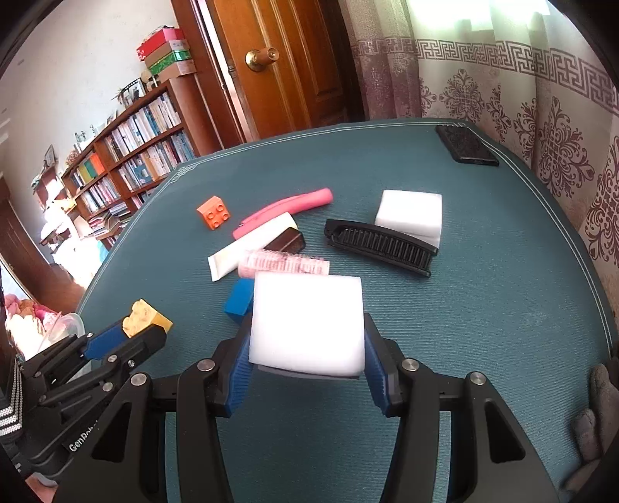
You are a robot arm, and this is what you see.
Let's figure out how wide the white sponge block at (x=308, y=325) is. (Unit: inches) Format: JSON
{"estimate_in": 2.0}
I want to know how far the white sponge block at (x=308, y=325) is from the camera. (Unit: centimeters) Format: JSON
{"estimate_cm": 10.1}
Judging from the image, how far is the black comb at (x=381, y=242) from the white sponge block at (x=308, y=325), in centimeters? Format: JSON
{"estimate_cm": 11.3}
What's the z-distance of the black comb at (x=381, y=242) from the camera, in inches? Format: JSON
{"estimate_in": 7.3}
